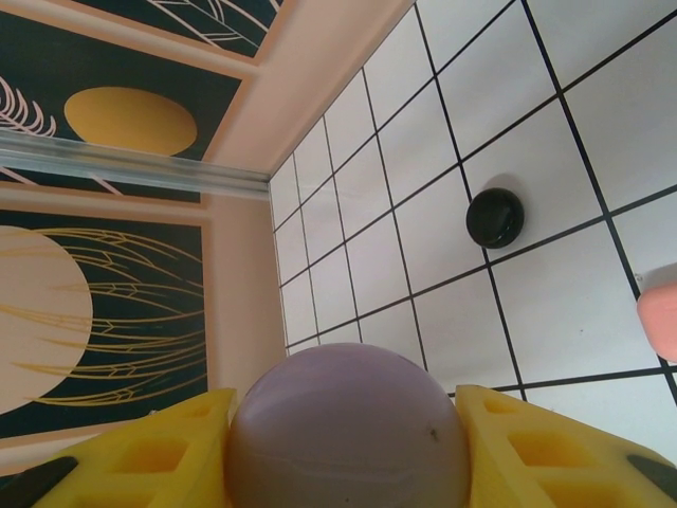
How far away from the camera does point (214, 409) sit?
0.263 feet

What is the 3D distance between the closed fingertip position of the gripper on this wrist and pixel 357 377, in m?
0.018

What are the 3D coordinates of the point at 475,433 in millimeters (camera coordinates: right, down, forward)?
(25, 31, 74)

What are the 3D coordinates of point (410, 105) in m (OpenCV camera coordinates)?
(0.078, -0.164, 0.446)

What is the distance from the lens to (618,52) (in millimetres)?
274

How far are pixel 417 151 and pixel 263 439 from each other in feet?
1.305

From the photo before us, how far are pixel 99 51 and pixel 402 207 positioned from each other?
0.404 meters

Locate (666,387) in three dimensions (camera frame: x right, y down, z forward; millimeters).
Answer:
(194, 76, 244)

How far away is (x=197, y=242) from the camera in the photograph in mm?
725

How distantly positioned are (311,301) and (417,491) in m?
0.539

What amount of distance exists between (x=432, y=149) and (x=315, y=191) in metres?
0.236

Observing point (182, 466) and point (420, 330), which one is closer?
point (182, 466)

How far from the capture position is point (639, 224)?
25.9cm

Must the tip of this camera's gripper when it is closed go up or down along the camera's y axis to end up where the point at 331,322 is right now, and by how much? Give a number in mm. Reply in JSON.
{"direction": "down", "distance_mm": 51}

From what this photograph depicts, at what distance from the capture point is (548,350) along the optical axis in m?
0.306

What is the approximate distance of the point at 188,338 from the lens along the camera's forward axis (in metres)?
0.665

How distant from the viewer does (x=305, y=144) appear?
65.0 cm

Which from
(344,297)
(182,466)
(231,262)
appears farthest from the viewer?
(231,262)

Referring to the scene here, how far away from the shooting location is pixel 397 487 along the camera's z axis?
2.87 inches

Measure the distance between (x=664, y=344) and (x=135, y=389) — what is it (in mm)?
621

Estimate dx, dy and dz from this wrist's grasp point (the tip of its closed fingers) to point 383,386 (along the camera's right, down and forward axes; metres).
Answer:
(0.006, -0.010, -0.015)

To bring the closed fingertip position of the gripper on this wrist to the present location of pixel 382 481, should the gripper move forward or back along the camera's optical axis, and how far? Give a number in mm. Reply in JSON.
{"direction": "back", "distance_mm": 20}

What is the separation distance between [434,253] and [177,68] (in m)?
0.407

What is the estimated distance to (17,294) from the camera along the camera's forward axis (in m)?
0.567

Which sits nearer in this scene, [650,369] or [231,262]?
[650,369]

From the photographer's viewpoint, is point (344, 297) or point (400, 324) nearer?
point (400, 324)

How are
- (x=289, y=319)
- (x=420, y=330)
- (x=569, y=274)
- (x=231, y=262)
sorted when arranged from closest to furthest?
(x=569, y=274)
(x=420, y=330)
(x=289, y=319)
(x=231, y=262)
